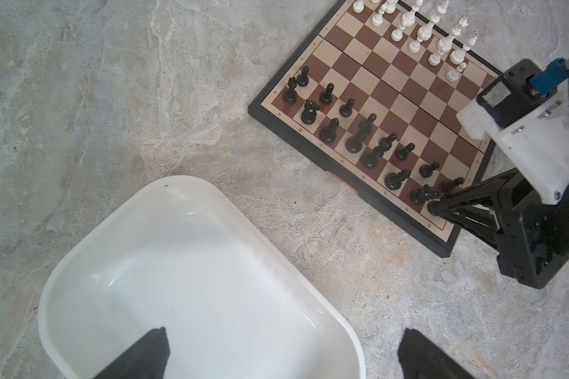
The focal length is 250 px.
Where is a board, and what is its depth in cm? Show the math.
Location: (349, 53)
Opposite edges: (304, 39), (483, 173)
Size in pixels = √((483 − 304)² + (173 − 39)²) = 224 px
Actual size ≈ 29.0 cm
Depth = focal length × actual size ÷ size in pixels = 250 × 29.0 ÷ 224 = 32.4 cm
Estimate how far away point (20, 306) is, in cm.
23.7
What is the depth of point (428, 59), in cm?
36.3
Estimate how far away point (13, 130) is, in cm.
27.8
